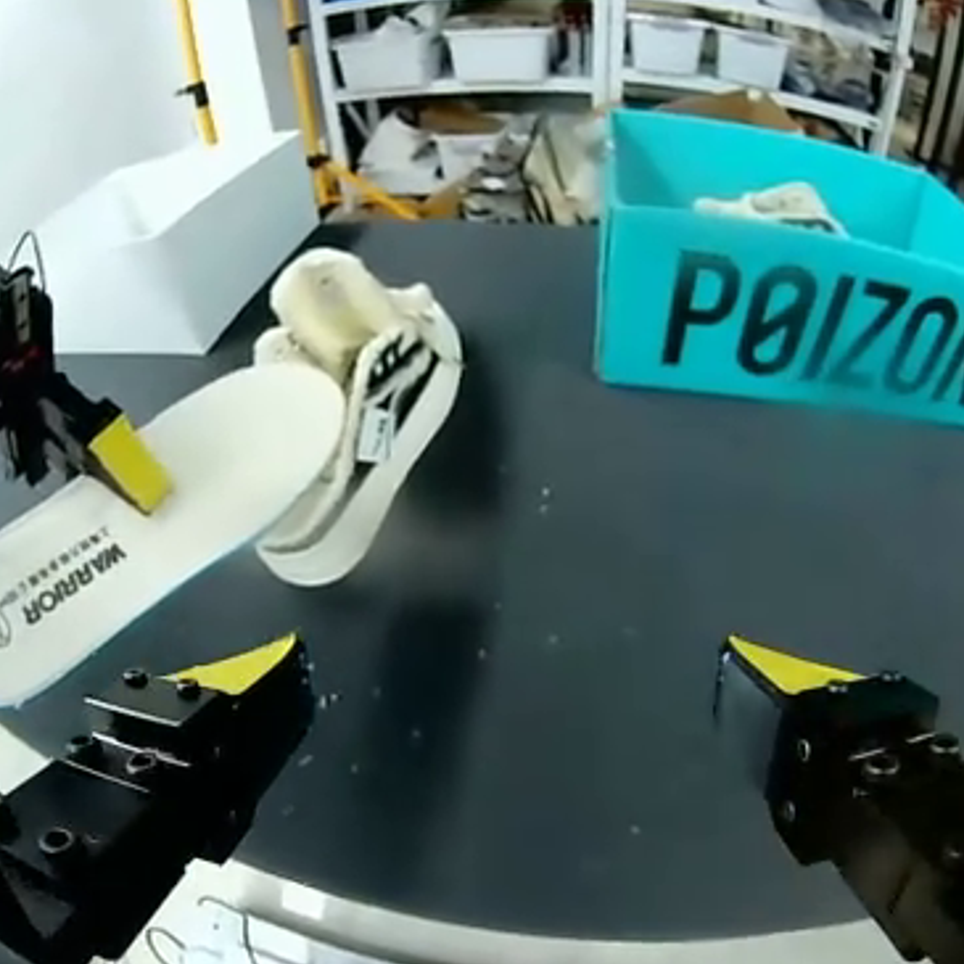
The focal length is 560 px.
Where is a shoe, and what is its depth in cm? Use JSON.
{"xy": [389, 344], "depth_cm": 34.1}
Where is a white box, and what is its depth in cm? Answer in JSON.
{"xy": [664, 40], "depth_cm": 160.7}
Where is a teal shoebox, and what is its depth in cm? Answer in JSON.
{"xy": [917, 315], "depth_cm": 33.6}
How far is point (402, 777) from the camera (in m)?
0.253
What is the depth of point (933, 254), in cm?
47.4
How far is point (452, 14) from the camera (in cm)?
174.8
